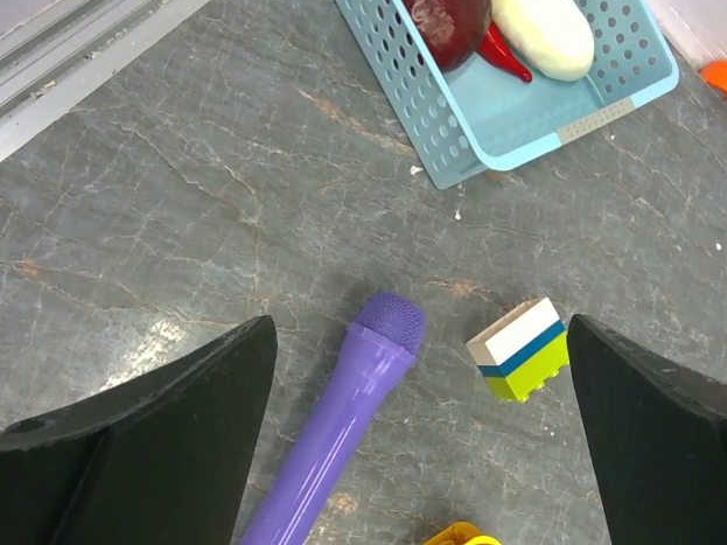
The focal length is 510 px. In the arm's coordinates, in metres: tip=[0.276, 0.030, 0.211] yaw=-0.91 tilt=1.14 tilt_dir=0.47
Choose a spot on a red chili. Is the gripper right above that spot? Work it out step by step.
Red chili: at (494, 49)
Where the gripper would land: (305, 356)
Error right in the picture ≈ 0.135 m
Error up in the picture ≈ 0.247 m
Picture right, in the arm's axes = (cos(yaw), sin(yaw)) = (cos(-0.91), sin(-0.91)) = (0.614, -0.790)
Picture up, in the arm's axes = (-sin(yaw), cos(yaw)) = (0.790, 0.614)
Move = error right × picture right + error up × picture up = 0.135 × (0.614, -0.790) + 0.247 × (0.790, 0.614) = (0.278, 0.045) m
Target = tip + move = (0.276, 0.030) + (0.278, 0.045) = (0.554, 0.075) m
Distance to move = √(0.278² + 0.045²) = 0.282 m
Lined up (within 0.02 m)? 0.282 ≥ 0.02, so no
